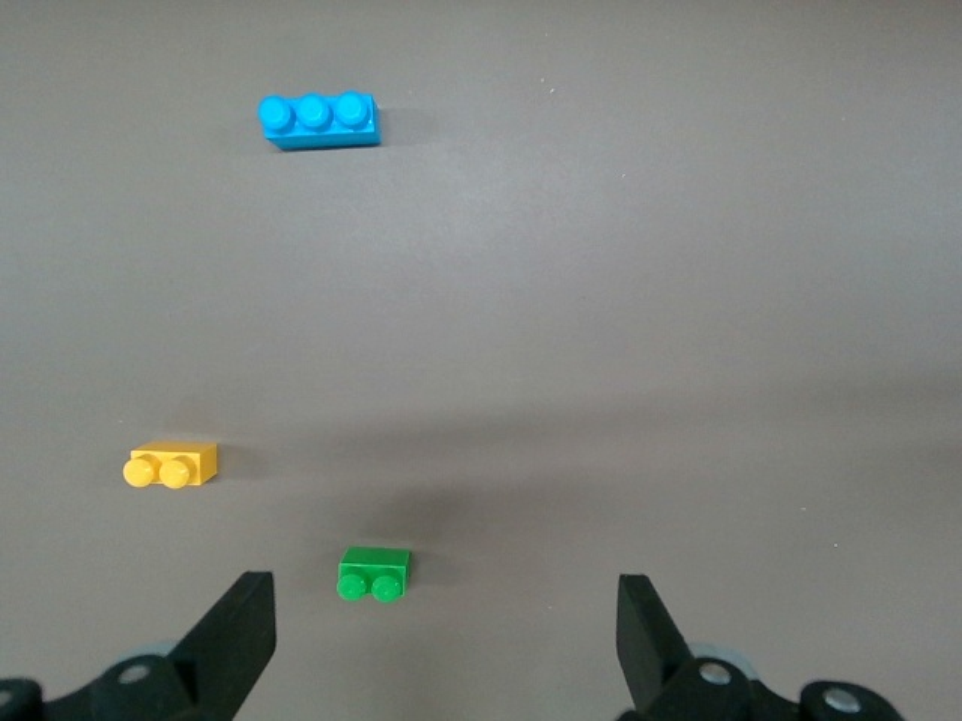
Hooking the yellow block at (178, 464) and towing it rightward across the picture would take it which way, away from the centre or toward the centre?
toward the centre
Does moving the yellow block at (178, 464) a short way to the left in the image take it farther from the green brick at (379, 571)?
yes
